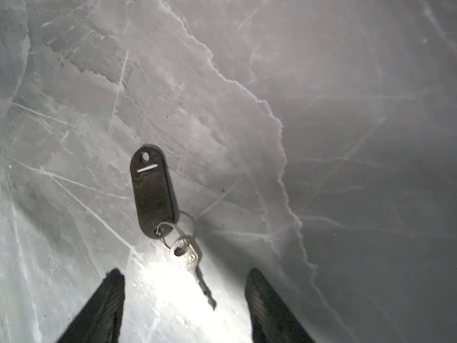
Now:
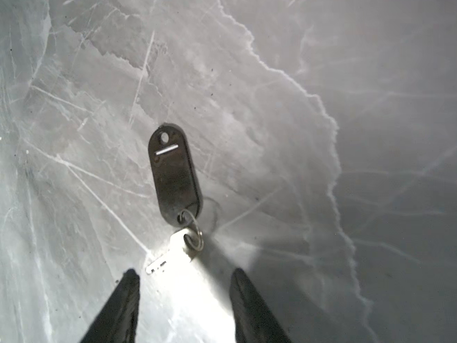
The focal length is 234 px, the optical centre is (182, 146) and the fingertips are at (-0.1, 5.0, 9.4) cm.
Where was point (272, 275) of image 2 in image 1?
[240, 254]
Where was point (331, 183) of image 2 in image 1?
[280, 171]
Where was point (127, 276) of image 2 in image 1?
[110, 276]
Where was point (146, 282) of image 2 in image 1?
[131, 275]
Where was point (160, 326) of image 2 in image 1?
[145, 315]
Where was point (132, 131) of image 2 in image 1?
[112, 140]
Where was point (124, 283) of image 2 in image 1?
[106, 282]
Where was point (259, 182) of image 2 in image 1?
[224, 176]
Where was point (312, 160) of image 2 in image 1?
[264, 154]
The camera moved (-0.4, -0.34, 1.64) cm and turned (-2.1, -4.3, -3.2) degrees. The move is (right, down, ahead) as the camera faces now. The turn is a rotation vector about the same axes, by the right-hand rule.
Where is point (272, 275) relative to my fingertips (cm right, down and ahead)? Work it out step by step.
In image 1: (240, 254)
Lens distortion: small
With the camera's turn undone = (240, 254) rotated by (2.1, 4.3, 3.2) degrees = (252, 249)
Disparity in y = 249 - 275 = -26 px
Pixels from centre = 249 - 146 = 103 px
Depth = (focal length * move down - pixels from centre * move ahead) / disparity = (234 * (-0.34) - 103 * 1.64) / (-26) = (-79.56 - 168.92) / (-26) = -248.48 / (-26) = 9.6 cm
Right of the camera ≈ 3.7 cm
Down from the camera ≈ 4.9 cm
From the fingertips = (right, down, depth) - fingertips = (3.7, 4.9, 9.6) - (-0.1, 5.0, 9.4) = (3.8, -0.1, 0.2) cm
Between the fingers? maybe
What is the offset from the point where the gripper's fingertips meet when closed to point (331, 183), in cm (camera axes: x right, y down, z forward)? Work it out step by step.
In image 1: (280, 171)
Lens distortion: small
With the camera's turn undone = (280, 171) rotated by (2.1, 4.3, 3.2) degrees = (300, 169)
Disparity in x = 300 - 331 = -31 px
Pixels from centre = 300 - 182 = 118 px
Depth = (focal length * move right - pixels from centre * move ahead) / disparity = (234 * (-0.4) - 118 * 1.64) / (-31) = (-93.6 - 193.52) / (-31) = -287.12 / (-31) = 9.3 cm
Right of the camera = (x - centre x) * depth / focal length = (331 - 182) * 9.3 / 234 = 5.9 cm
Down from the camera = (y - centre y) * depth / focal length = (183 - 146) * 9.3 / 234 = 1.5 cm
From the fingertips = (right, down, depth) - fingertips = (5.9, 1.5, 9.3) - (-0.1, 5.0, 9.4) = (6.0, -3.5, -0.1) cm
Between the fingers? no
